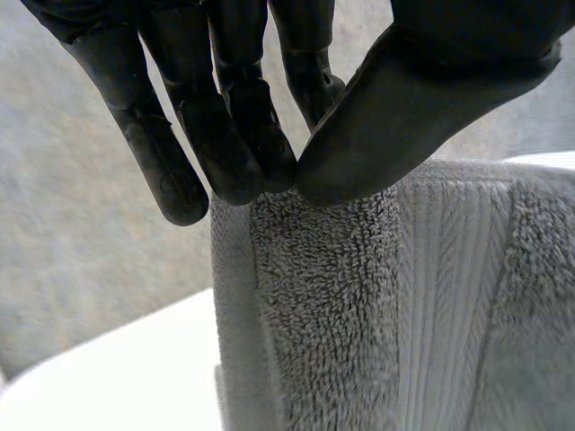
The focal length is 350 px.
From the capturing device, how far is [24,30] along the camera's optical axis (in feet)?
1.707

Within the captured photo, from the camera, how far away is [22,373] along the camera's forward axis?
0.536 metres

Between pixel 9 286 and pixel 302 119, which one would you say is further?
pixel 302 119

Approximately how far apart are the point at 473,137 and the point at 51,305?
0.995 metres

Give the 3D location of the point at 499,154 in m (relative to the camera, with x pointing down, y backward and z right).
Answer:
(-0.175, -0.960, 0.578)

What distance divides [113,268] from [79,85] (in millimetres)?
300

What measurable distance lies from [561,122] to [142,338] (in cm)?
127.3

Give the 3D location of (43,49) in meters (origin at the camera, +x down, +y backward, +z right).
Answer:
(-0.256, -0.530, -0.371)

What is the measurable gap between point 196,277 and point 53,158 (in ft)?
0.988

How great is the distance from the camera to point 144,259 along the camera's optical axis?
0.612 meters

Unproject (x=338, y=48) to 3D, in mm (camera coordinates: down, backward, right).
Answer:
(-357, -733, 104)

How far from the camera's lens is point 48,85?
0.537 meters

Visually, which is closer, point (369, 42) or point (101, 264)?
point (101, 264)

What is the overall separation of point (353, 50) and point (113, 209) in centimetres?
57.5

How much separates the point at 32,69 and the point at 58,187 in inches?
7.04

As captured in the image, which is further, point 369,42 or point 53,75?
point 369,42

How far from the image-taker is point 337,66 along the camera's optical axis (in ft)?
2.414

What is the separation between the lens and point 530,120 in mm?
1003

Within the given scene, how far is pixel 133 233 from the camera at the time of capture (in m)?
0.602

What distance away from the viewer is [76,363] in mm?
523

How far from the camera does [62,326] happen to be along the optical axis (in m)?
0.568
